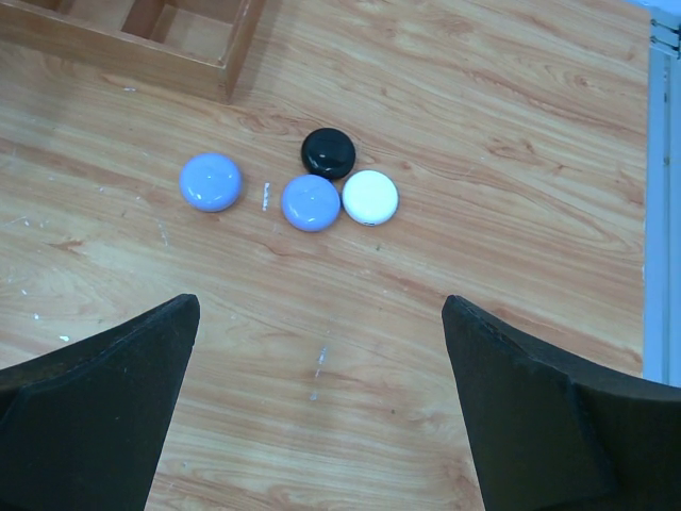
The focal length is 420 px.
Q1. Measure how far the point at (344, 285) and the point at (633, 243) are from each other. (Unit: cm)
A1. 30.7

Q2. Measure how far the point at (358, 72) and the point at (636, 172) are from each other. (Unit: cm)
A2. 32.1

Q3. Measure how far the point at (493, 299) and the point at (398, 139) are from each other. (Unit: cm)
A3. 17.4

Q4. Which one is farther, camera-wise: the point at (636, 172) or the point at (105, 126)?
A4. point at (636, 172)

Q5. depth of the point at (358, 72)
(Unit: cm)
A5. 41.5

Q6. Range to the point at (633, 243) (cm)?
A6. 41.8

